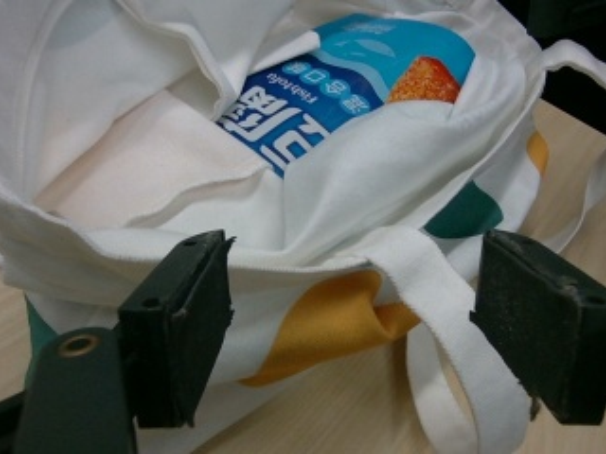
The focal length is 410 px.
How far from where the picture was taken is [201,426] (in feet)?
0.562

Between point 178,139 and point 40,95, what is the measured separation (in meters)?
0.055

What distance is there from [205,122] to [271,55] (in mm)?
77

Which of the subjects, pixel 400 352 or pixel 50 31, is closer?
pixel 50 31

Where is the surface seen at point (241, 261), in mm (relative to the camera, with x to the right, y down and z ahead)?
(-16, 9, 106)

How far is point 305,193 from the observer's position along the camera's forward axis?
6.23 inches

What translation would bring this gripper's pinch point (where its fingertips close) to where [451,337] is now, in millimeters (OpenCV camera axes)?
(29, 25, 7)

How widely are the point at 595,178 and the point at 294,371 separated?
0.972 feet

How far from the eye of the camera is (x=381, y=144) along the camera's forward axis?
0.158 meters

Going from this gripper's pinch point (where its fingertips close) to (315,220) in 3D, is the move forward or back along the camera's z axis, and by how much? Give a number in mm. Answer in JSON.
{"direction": "forward", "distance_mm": 32}

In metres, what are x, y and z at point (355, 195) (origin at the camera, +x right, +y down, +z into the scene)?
(0.019, -0.011, 0.151)

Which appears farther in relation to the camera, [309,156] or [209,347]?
[309,156]

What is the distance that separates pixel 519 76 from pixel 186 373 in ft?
0.772

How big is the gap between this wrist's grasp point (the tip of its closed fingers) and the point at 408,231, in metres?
0.035

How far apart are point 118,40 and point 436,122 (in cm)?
14.8

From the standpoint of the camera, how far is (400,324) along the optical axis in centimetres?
14.8

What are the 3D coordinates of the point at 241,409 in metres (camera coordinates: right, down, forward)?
(-0.026, 0.079, 0.179)

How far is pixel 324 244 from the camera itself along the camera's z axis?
14.5 cm

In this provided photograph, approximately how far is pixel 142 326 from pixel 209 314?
19 mm

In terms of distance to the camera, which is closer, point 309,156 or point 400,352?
point 309,156

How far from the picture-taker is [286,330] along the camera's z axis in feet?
0.461

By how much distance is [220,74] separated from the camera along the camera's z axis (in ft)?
0.703

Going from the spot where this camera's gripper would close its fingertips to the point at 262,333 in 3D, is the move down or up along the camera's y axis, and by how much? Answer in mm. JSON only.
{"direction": "down", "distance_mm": 28}

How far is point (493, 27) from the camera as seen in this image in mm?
282

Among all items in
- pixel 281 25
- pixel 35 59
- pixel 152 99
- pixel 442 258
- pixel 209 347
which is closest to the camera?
pixel 209 347

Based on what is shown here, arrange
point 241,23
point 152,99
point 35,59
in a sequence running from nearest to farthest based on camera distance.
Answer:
point 35,59 < point 152,99 < point 241,23

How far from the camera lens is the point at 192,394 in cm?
7.7
